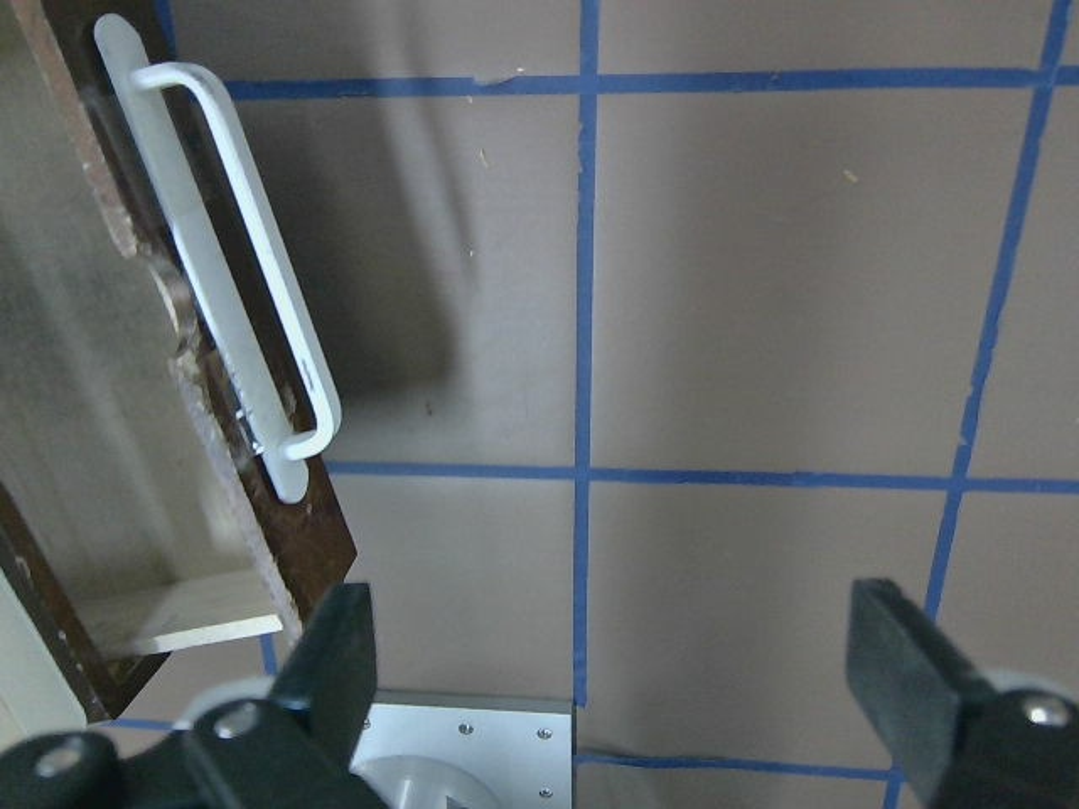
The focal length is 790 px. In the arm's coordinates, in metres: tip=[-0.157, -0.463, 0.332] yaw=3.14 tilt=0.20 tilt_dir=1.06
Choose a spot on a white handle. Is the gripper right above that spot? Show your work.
White handle: pixel (137, 80)
Spot straight below the gripper: (639, 257)
Gap right in the picture: about -0.186 m
Gap up in the picture: about 0.101 m
Picture right, in the arm's axes = (cos(yaw), sin(yaw)) = (cos(3.14), sin(3.14)) = (-1.000, 0.002)
Picture up, in the arm's axes = (-sin(yaw), cos(yaw)) = (-0.002, -1.000)
Move = gap right * picture right + gap up * picture up = -0.186 * (-1.000, 0.002) + 0.101 * (-0.002, -1.000) = (0.186, -0.101) m
Goal = tip + move = (-0.157, -0.463) + (0.186, -0.101) = (0.029, -0.564) m
Distance to move = sqrt(0.186^2 + (-0.101)^2) = 0.212 m
Lined up (within 0.02 m)? 0.212 >= 0.02, so no
